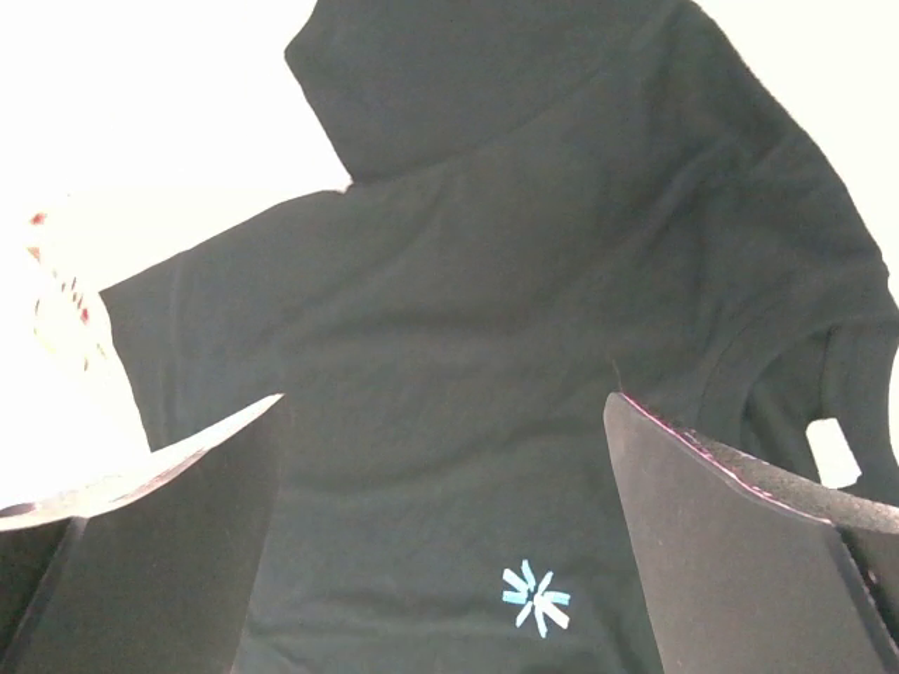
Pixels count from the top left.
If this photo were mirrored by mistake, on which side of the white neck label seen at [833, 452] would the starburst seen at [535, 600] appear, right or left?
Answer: Right.
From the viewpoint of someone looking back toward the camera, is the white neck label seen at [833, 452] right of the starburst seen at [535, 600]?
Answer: No.
